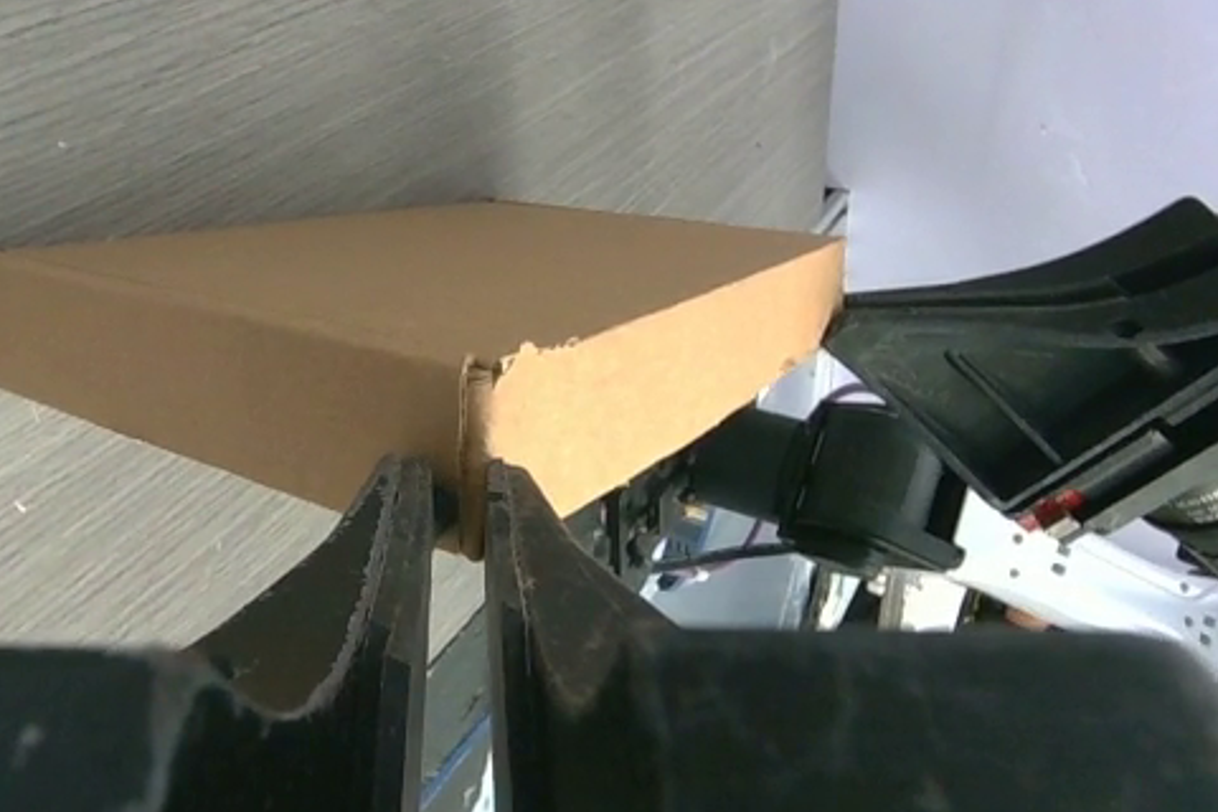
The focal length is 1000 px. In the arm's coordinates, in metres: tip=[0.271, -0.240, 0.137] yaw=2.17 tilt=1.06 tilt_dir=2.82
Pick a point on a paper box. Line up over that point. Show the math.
Paper box: at (569, 346)
Spot straight below the gripper: (260, 415)
Error right in the picture ≈ 0.025 m
Error up in the picture ≈ 0.015 m
Picture right, in the arm's axes = (cos(yaw), sin(yaw)) = (cos(2.17), sin(2.17)) = (-0.564, 0.826)
Picture up, in the arm's axes = (-sin(yaw), cos(yaw)) = (-0.826, -0.564)
Move = error right × picture right + error up × picture up = 0.025 × (-0.564, 0.826) + 0.015 × (-0.826, -0.564) = (-0.026, 0.012) m
New position = tip + move = (0.271, -0.240) + (-0.026, 0.012) = (0.245, -0.228) m
Length of the move = √((-0.026)² + 0.012²) = 0.029 m
Lined up to begin with (within 0.02 m)? 0.029 ≥ 0.02, so no
